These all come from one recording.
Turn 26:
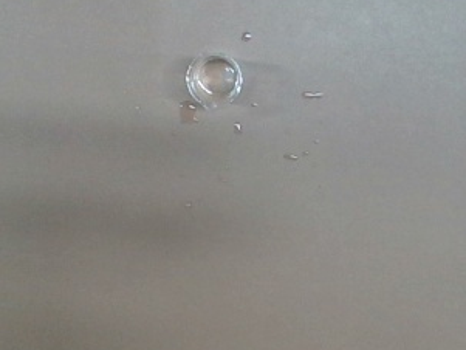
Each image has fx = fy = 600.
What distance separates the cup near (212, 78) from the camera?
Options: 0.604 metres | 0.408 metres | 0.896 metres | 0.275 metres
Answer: 0.604 metres
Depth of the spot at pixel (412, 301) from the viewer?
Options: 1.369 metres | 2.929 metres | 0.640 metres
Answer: 0.640 metres
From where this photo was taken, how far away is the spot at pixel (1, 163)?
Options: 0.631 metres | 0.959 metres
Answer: 0.631 metres
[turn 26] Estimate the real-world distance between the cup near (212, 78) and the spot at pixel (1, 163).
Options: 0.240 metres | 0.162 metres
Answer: 0.240 metres
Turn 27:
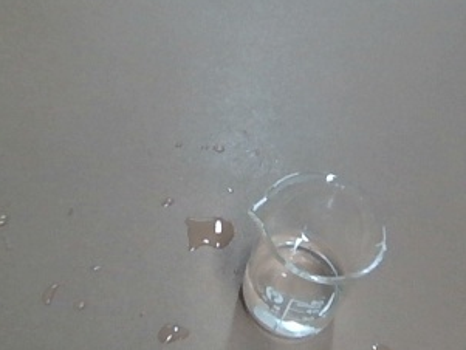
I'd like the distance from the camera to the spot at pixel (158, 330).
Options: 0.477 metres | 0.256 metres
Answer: 0.256 metres
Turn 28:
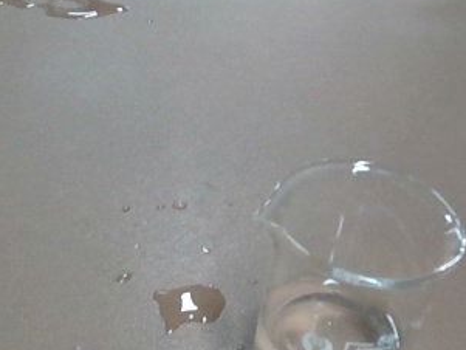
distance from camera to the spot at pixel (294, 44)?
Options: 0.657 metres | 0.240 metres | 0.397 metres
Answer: 0.397 metres
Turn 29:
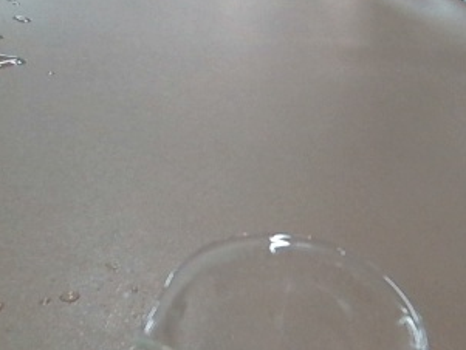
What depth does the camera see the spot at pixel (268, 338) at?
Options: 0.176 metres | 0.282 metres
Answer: 0.176 metres
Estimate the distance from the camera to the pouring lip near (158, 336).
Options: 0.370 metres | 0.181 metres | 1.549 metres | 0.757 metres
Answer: 0.181 metres
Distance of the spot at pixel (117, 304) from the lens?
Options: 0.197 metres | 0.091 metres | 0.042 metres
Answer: 0.197 metres
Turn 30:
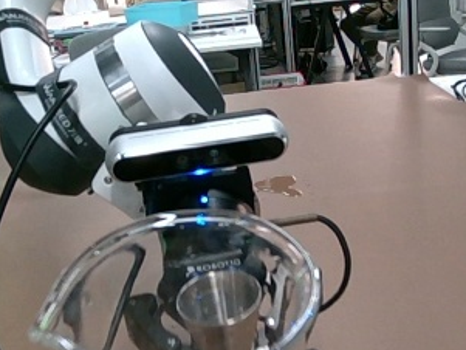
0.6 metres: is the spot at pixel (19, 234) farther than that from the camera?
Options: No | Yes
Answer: Yes
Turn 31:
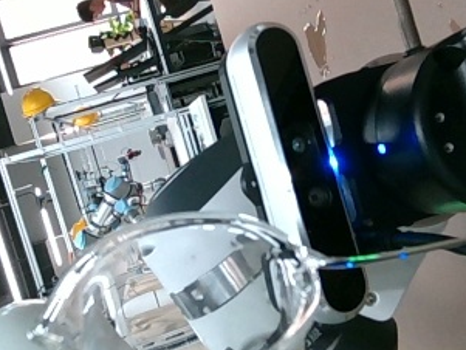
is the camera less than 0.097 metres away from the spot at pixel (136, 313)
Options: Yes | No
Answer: No
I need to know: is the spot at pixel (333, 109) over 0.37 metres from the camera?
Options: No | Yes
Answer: No
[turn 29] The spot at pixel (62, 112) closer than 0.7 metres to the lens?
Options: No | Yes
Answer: Yes
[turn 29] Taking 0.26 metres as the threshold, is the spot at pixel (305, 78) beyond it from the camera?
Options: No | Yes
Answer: Yes
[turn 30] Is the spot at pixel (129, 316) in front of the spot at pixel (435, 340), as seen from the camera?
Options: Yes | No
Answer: Yes
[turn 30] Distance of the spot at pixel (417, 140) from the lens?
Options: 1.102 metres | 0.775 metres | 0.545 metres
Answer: 1.102 metres
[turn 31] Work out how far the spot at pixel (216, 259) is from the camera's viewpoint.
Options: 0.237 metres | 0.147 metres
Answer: 0.147 metres
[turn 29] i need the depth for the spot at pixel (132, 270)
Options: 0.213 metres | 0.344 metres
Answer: 0.213 metres
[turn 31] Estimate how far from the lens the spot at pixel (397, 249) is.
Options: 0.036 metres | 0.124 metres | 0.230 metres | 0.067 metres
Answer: 0.230 metres
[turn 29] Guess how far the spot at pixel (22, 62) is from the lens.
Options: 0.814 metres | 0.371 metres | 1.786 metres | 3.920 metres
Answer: 0.371 metres
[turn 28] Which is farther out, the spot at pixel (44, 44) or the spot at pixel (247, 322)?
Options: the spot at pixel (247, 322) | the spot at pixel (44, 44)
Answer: the spot at pixel (44, 44)
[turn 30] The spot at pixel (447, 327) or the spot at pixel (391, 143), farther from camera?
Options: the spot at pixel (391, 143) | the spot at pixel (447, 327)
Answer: the spot at pixel (391, 143)
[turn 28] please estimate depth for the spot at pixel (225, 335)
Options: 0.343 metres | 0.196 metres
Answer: 0.196 metres
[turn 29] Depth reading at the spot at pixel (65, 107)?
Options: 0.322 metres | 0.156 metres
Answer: 0.322 metres
